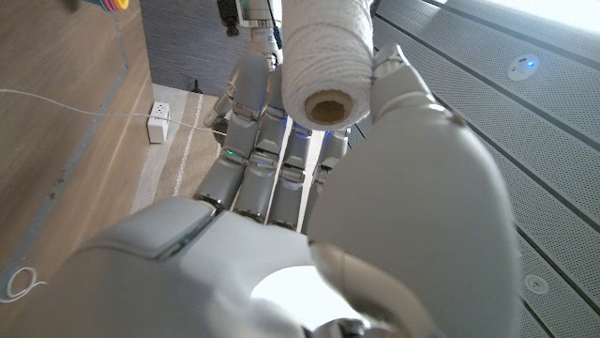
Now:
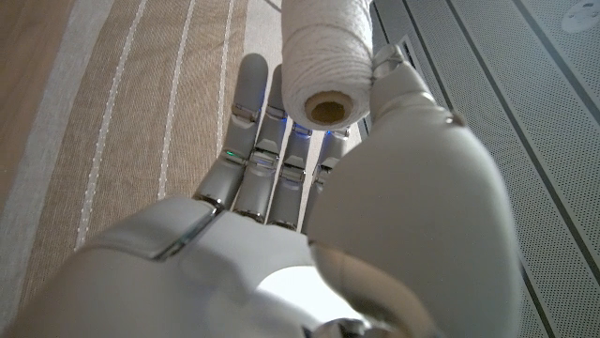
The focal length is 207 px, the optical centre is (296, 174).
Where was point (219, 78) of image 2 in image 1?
hidden
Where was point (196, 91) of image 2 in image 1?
hidden
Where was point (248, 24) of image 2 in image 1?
hidden
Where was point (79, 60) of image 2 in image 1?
[146, 196]
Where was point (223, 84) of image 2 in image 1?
hidden
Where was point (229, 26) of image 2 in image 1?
hidden
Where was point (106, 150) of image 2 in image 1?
hidden
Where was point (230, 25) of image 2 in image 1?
hidden
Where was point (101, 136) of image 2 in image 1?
hidden
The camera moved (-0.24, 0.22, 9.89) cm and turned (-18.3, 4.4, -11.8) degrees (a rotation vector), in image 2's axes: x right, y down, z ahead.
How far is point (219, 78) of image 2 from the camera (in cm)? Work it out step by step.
Same point in image 1: hidden, so can't triangulate
Depth ~ 56.9 cm
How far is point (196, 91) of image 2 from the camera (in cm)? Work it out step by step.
Same point in image 1: hidden, so can't triangulate
Depth ~ 53.0 cm
